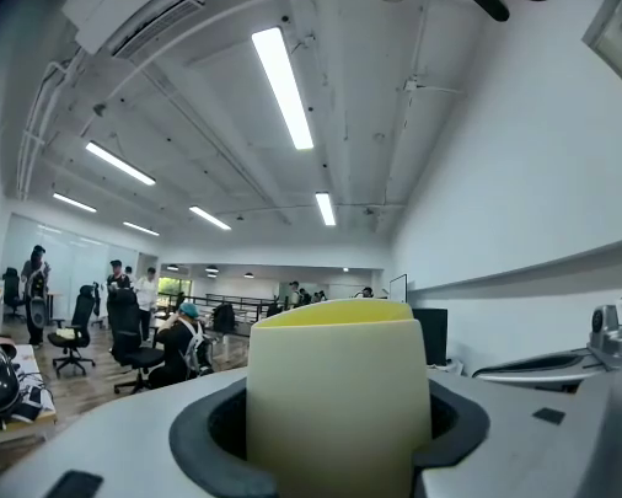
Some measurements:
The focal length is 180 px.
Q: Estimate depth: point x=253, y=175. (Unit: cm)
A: 331.1 cm
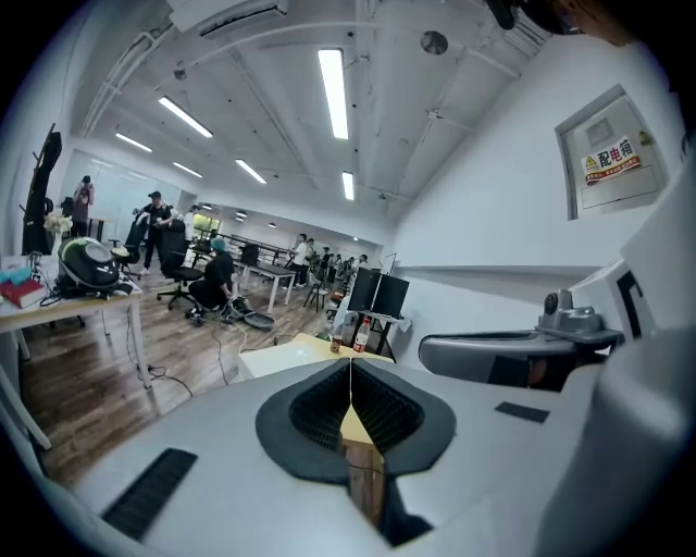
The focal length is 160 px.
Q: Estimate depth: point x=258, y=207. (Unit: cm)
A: 494.9 cm
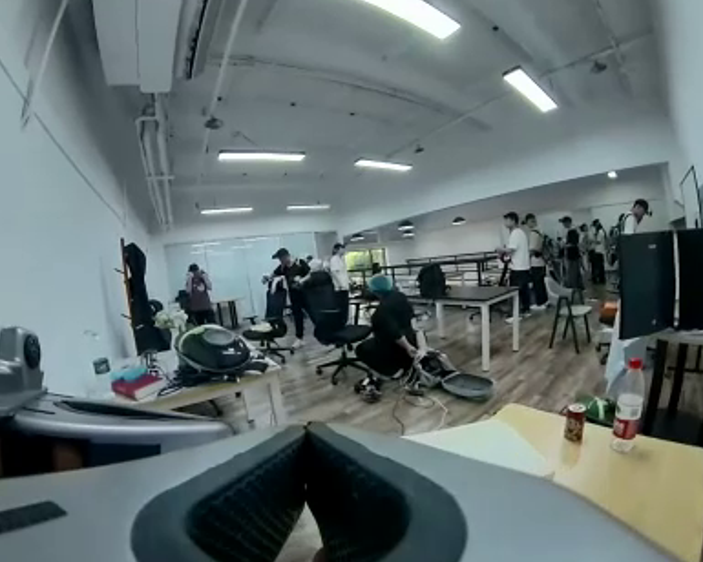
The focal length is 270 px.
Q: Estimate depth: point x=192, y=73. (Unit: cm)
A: 159.7 cm
